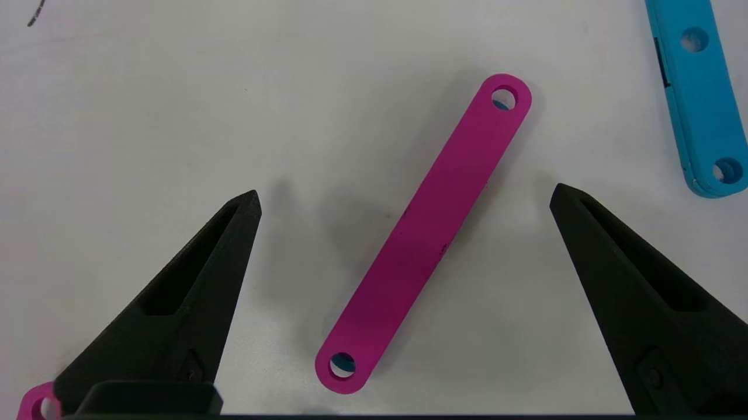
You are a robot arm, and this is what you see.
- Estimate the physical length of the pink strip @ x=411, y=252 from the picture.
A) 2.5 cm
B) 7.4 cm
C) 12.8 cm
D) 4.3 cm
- C
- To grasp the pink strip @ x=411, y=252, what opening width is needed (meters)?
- 0.019 m
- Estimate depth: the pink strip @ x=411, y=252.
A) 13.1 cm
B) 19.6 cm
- A
